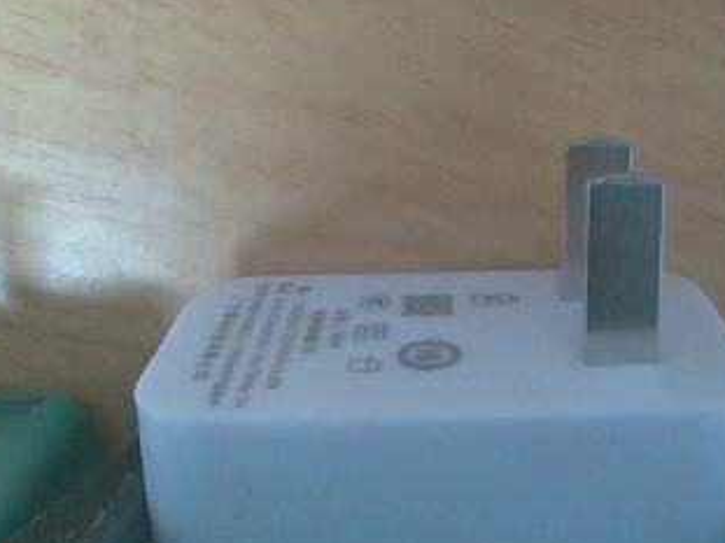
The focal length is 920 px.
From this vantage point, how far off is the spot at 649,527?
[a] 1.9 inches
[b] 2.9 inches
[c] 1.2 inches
b

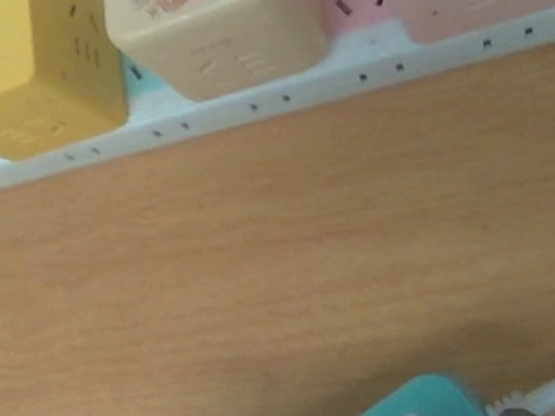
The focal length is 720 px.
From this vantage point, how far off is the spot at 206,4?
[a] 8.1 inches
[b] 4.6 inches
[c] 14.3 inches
a

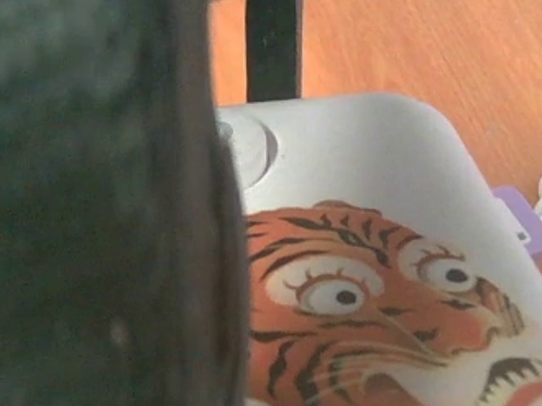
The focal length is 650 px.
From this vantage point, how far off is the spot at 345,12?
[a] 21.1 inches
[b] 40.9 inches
a

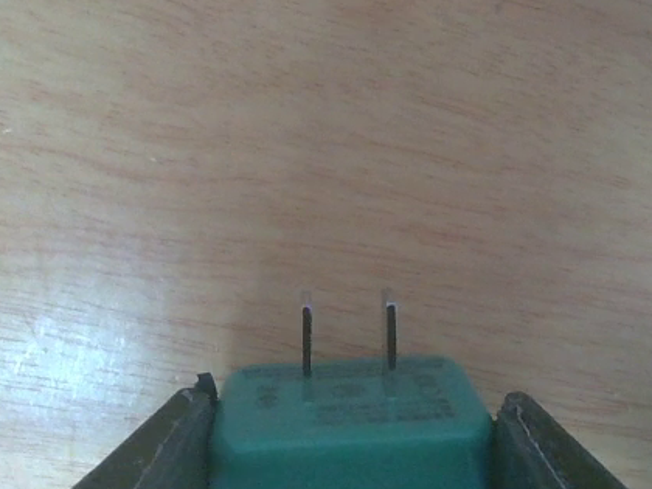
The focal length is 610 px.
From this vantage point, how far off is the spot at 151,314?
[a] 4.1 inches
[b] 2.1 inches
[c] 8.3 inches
a

